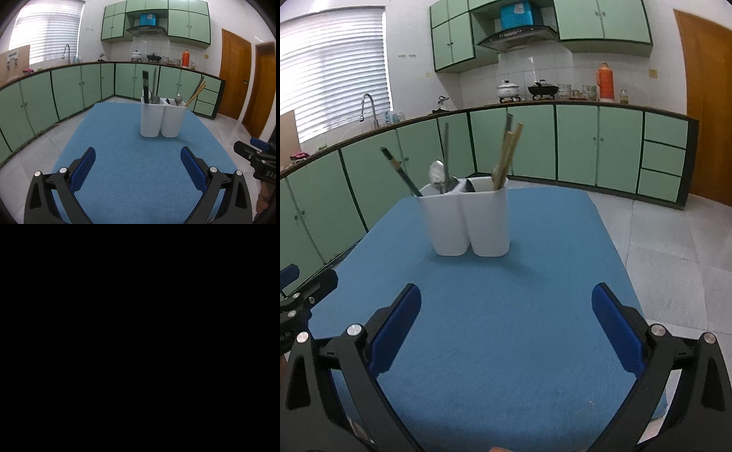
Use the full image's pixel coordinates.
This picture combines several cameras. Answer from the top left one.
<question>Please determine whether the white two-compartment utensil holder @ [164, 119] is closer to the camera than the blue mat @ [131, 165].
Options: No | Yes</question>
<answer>No</answer>
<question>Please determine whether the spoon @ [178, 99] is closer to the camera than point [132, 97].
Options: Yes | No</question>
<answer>Yes</answer>
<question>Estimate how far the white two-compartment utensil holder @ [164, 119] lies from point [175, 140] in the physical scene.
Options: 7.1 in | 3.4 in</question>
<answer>3.4 in</answer>
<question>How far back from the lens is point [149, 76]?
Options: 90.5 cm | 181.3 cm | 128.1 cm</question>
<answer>181.3 cm</answer>
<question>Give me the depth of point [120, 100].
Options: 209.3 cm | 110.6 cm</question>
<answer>209.3 cm</answer>
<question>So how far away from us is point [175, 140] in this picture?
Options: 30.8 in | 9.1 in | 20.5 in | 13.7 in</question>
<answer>13.7 in</answer>
